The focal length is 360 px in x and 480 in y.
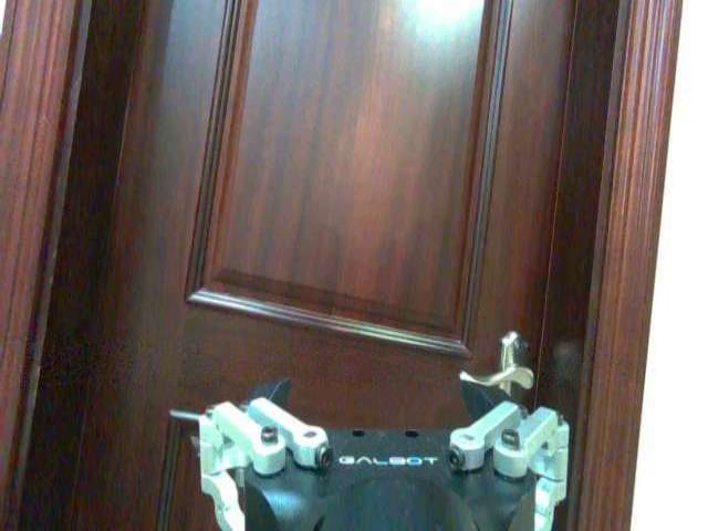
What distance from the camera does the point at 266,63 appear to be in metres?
0.54

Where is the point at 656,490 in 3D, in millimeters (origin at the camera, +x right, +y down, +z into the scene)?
(412, 227, 493)

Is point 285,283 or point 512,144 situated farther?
point 512,144

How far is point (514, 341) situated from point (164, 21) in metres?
0.64

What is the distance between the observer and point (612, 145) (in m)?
0.50

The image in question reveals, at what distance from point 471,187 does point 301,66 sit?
0.986ft

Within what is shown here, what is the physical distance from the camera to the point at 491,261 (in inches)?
22.66

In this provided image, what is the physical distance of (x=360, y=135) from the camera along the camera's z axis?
0.56 m

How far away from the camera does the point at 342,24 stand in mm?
560

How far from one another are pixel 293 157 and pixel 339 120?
0.271ft

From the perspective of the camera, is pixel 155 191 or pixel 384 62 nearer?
pixel 155 191

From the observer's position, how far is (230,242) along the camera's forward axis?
1.742 feet

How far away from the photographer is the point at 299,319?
53.8 cm

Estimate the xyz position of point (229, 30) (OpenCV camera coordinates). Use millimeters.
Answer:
(-190, -269, 537)

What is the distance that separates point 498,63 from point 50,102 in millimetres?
614

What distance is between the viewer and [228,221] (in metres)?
0.53
